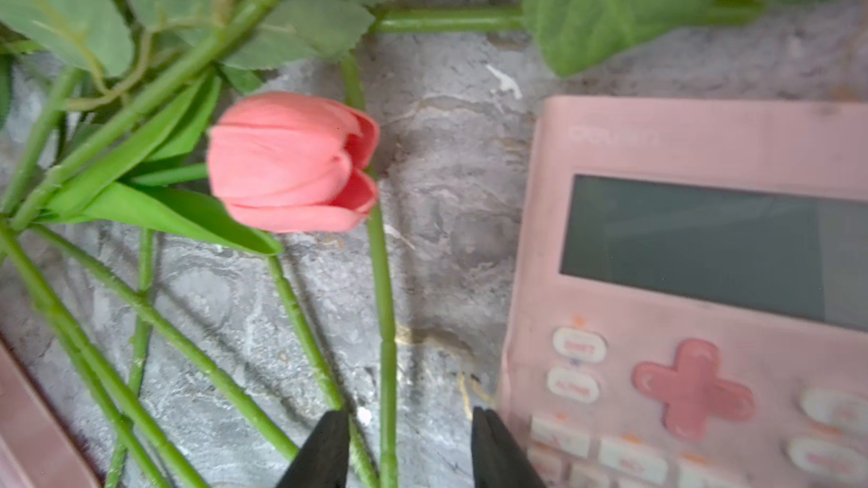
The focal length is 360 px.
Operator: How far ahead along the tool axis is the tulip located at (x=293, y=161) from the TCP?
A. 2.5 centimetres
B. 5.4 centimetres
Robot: A. 2.5 centimetres
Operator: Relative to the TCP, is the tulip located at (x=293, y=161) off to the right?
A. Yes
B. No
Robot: B. No
